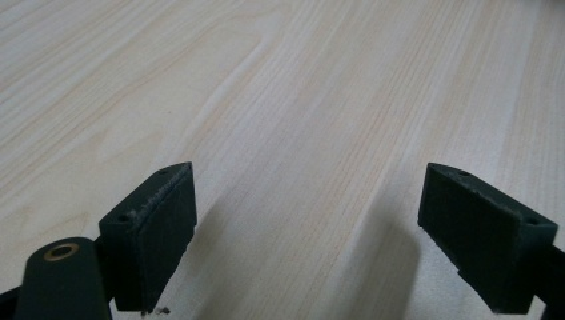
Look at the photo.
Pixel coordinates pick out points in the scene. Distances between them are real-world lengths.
What's the distance between the spot at pixel (503,36) and the spot at pixel (261,268)?
Answer:
Around 0.174 metres.
What is the depth value of the spot at pixel (503,36)?
Answer:
Around 0.156 metres.
The spot at pixel (96,138) vs the spot at pixel (428,188): is the first one farther from the camera? (Y/N)
Answer:
Y.
